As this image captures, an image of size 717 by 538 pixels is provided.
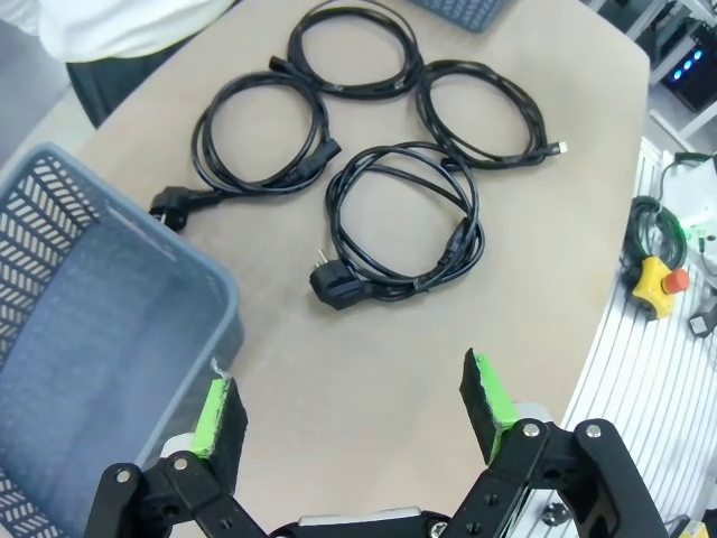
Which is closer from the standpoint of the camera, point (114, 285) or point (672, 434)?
point (114, 285)

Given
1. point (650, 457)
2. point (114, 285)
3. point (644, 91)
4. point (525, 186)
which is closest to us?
point (114, 285)

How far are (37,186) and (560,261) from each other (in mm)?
521

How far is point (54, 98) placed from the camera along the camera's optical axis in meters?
1.164

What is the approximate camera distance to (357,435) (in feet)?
1.103

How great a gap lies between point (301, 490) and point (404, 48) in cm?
51.1

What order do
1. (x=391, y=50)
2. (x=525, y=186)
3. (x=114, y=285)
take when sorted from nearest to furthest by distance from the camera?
(x=114, y=285) < (x=525, y=186) < (x=391, y=50)

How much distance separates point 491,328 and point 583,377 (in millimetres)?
282

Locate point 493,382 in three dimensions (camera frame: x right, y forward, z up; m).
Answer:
(0.042, 0.122, -0.034)

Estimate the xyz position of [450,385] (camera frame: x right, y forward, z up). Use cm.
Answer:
(8.4, 36.1, -10.2)

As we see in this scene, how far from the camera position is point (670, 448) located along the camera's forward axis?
0.527m

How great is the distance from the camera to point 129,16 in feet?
1.168

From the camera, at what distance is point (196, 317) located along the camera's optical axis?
34.2 centimetres

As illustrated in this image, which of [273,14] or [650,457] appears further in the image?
[650,457]

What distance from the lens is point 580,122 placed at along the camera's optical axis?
49.0cm

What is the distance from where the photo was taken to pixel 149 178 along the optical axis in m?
0.374

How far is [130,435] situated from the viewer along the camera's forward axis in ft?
0.995

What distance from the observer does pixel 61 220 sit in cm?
30.4

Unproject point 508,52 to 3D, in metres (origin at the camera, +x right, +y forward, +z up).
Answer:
(0.217, 0.507, 0.326)

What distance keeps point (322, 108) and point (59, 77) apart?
4.748ft

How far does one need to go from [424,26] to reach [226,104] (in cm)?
29.9

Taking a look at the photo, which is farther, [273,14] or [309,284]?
[273,14]

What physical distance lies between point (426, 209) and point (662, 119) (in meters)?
2.117
